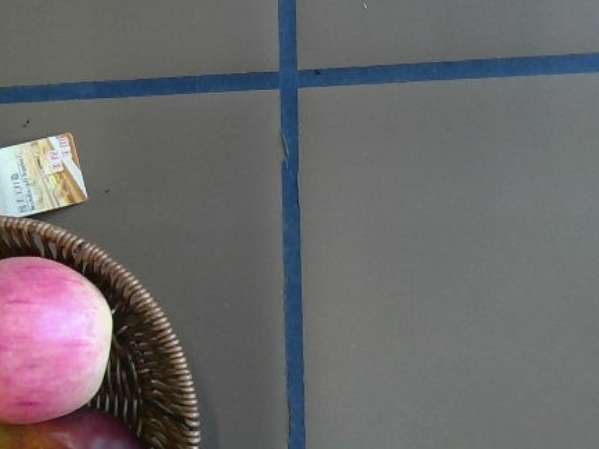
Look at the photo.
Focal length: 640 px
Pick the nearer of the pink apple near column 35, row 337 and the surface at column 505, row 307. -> The pink apple near column 35, row 337
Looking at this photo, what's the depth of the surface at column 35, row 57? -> 14.6 in
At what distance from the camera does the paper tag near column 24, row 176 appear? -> 14.4 in
